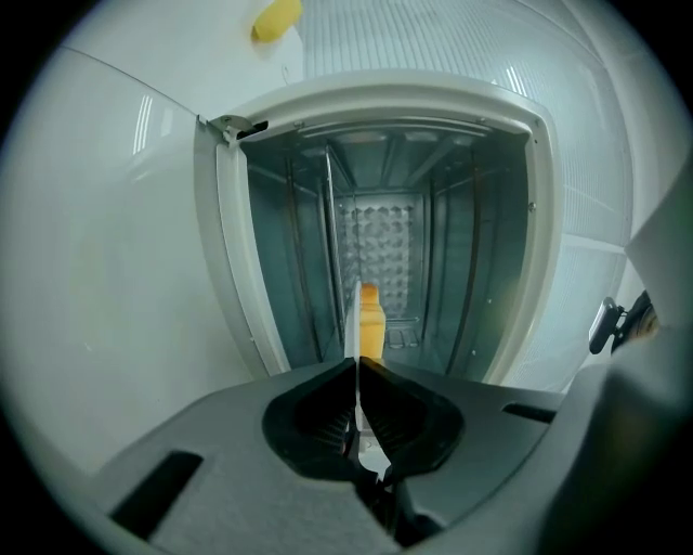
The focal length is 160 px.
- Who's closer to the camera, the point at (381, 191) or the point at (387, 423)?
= point at (387, 423)
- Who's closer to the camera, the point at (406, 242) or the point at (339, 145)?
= point at (339, 145)
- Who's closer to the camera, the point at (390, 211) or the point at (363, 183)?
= point at (363, 183)
